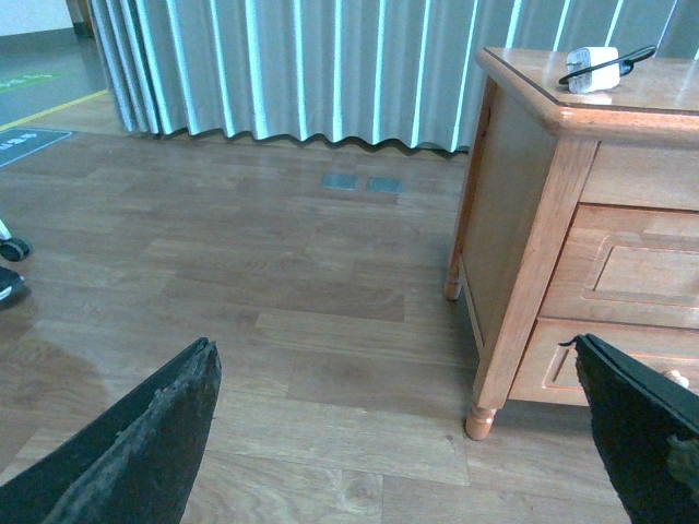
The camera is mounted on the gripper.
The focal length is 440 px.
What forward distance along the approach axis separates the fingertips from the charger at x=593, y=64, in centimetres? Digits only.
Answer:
35.6
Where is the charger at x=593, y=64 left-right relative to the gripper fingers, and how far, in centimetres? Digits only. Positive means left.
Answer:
-21.4
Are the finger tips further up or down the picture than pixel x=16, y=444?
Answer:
up
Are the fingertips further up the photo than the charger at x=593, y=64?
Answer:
no
